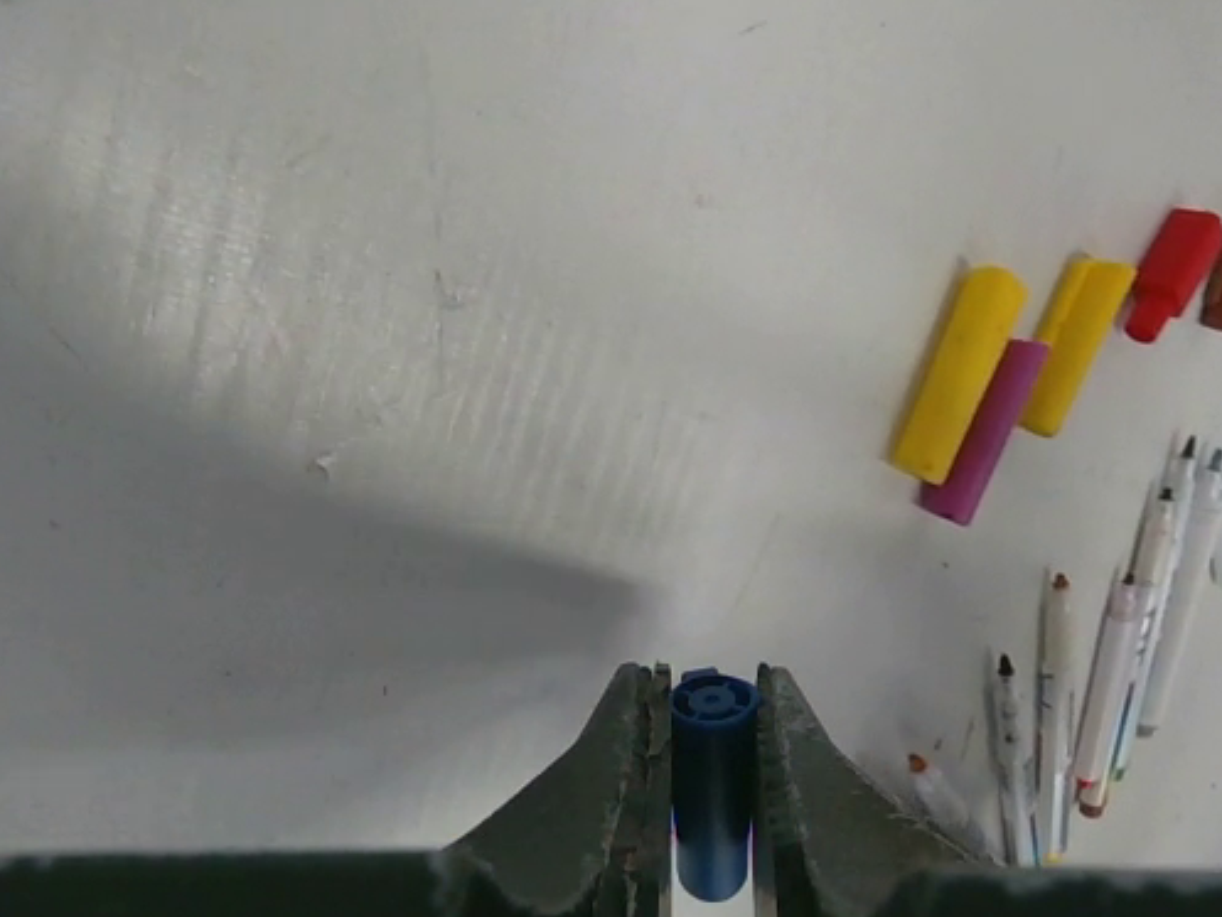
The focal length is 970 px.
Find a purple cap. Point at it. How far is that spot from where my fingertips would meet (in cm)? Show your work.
Where the fingertips would meet: at (719, 684), depth ≈ 14.9 cm
Purple cap: at (955, 497), depth ≈ 20.0 cm
Forward = object depth − fingertip depth = 20.0 − 14.9 = 5.1 cm
Right of the fingertips ≈ 4.9 cm
Down from the fingertips ≈ -3.3 cm
Straight-line distance = √(forward² + right² + down²) = √(5.1² + 4.9² + (-3.3)²) = 7.8 cm
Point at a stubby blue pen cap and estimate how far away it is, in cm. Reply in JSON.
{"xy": [714, 706], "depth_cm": 12.9}
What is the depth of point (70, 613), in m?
0.098
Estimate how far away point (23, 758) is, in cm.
10.0
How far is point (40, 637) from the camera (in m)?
0.097
